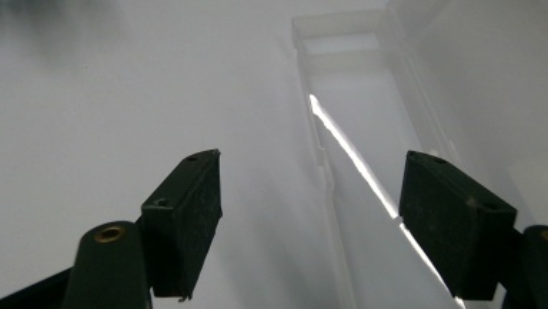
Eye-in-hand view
The segment joining the case tray at x=363, y=155 and point x=430, y=222 has a length of 111 millimetres.
The segment joining point x=44, y=210 and point x=116, y=184 has a length of 42 millimetres.
The segment joining point x=14, y=184 and point x=391, y=200 has a length of 230 millimetres.
